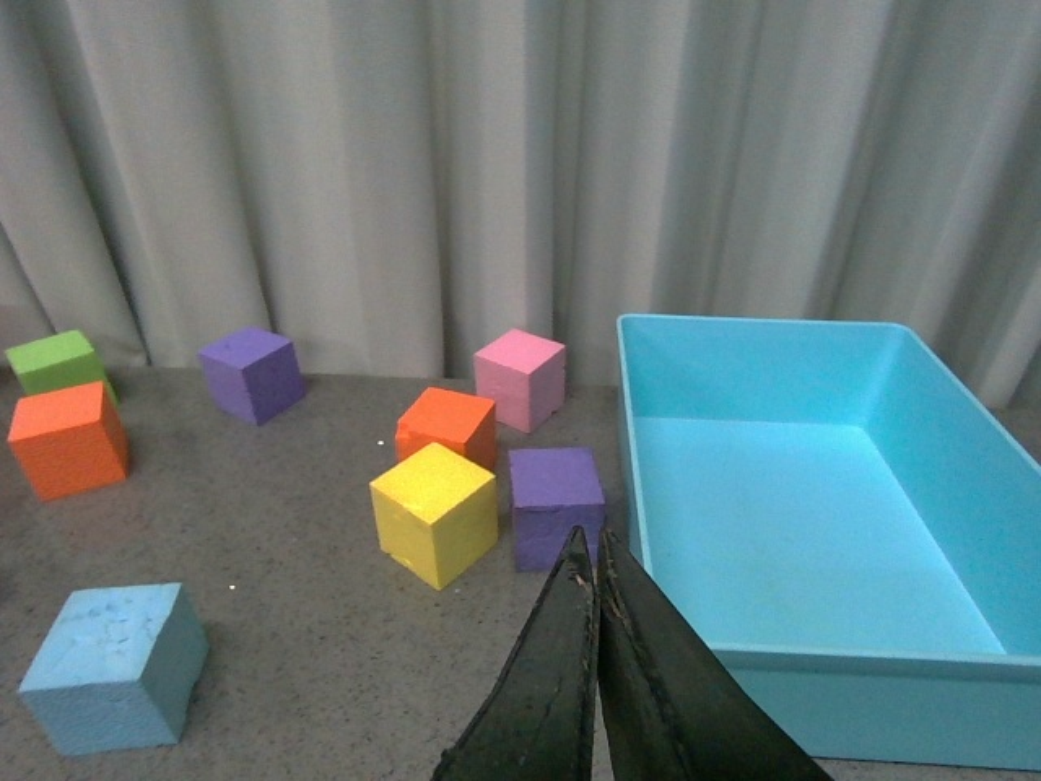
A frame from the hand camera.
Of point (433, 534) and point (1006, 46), point (1006, 46) is higher.
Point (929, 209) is 17.6 centimeters above the table.
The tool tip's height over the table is 26.3 centimeters.
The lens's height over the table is 33.6 centimeters.
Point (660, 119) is 24.4 centimeters above the table.
